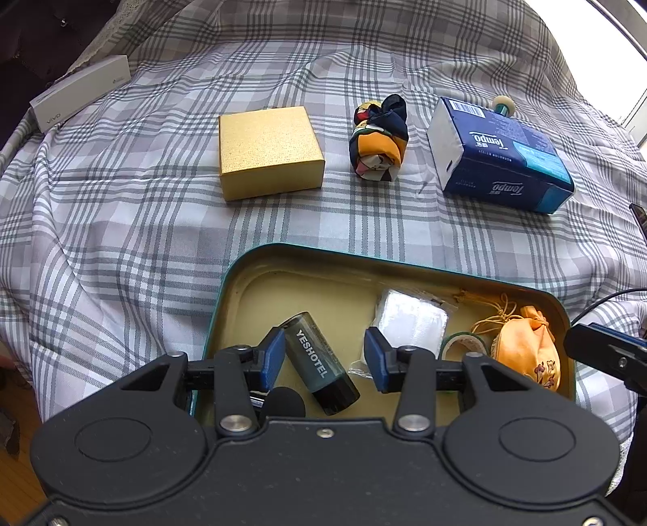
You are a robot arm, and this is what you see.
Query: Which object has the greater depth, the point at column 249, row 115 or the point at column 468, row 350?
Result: point at column 249, row 115
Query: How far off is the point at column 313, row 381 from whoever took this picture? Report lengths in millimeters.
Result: 183
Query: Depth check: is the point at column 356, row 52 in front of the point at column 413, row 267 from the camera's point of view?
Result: no
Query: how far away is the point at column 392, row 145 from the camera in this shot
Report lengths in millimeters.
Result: 244
